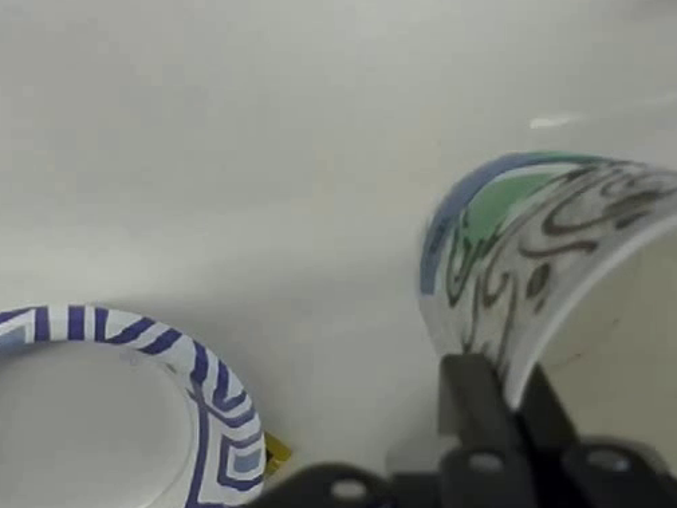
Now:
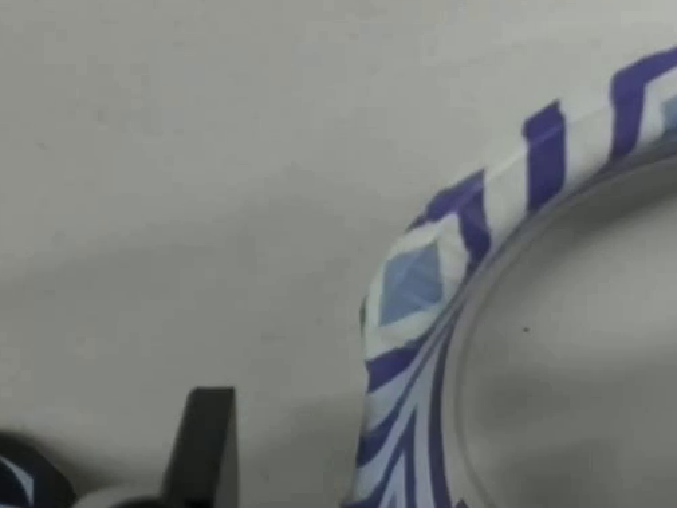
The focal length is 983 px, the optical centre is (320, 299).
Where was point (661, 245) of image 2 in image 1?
[41, 369]
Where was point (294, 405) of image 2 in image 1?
out of view
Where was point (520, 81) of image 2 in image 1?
out of view
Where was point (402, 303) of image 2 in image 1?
out of view
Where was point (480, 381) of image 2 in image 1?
out of view
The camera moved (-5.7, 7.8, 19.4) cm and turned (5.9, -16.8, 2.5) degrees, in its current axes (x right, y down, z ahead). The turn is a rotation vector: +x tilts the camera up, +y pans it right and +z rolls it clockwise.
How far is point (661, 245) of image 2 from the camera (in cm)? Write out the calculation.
Same point in image 1: (41, 369)
Lens distortion: small
Corrected for the turn = (41, 369) rotated by (-5.9, 16.8, -2.5) degrees = (340, 474)
Disparity in x = 340 - 661 = -321 px
Pixels from centre = 340 - 320 = 20 px
Depth = (focal length × move right - pixels from centre × move ahead) / disparity = (983 × (-5.7) - 20 × 19.4) / (-321) = (-5603.1 - 388) / (-321) = -5991.1 / (-321) = 18.7 cm
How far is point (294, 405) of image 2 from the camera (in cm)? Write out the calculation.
Same point in image 1: out of view, so can't triangulate
Depth ≈ 20.3 cm
